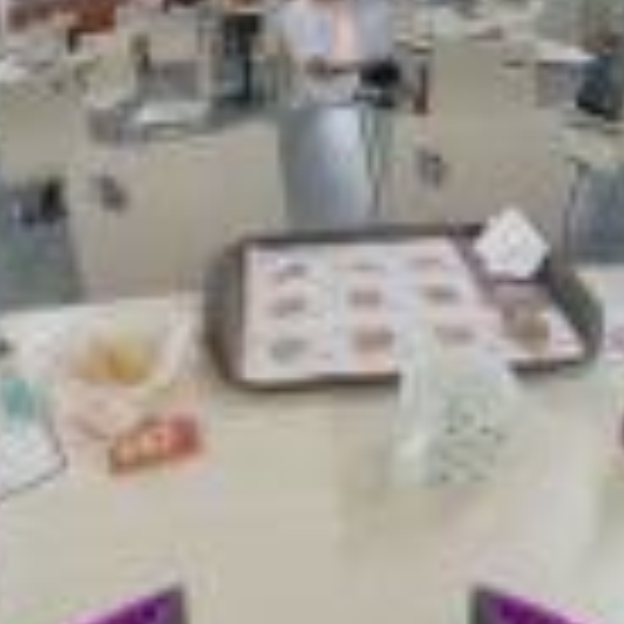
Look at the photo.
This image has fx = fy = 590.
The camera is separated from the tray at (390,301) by 66 centimetres.
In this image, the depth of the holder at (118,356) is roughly 55 centimetres.
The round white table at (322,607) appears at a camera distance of 37 centimetres.
